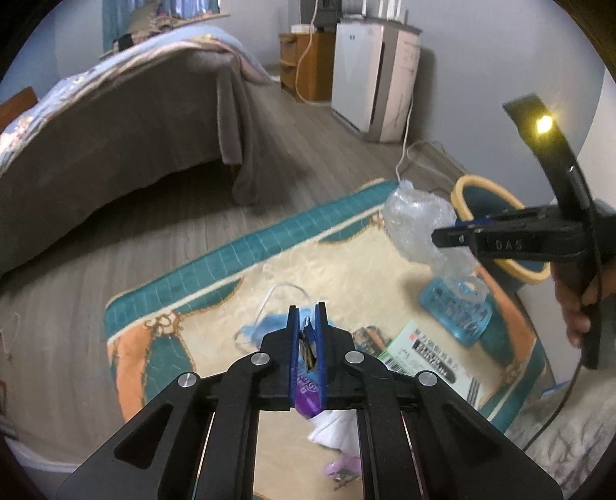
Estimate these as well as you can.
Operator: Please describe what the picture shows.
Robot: The picture shows a bedroom with a bed and a small white appliance, where packets and other items lie on a beige rug with a teal border while a hand-held black gripper at the right holds a clear plastic item.
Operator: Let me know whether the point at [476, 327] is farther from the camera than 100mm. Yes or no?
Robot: yes
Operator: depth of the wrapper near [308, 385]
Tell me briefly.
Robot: Its depth is about 186mm.
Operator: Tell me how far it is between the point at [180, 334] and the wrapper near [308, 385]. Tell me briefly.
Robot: Somewhere around 154mm.
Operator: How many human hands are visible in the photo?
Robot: One hand.
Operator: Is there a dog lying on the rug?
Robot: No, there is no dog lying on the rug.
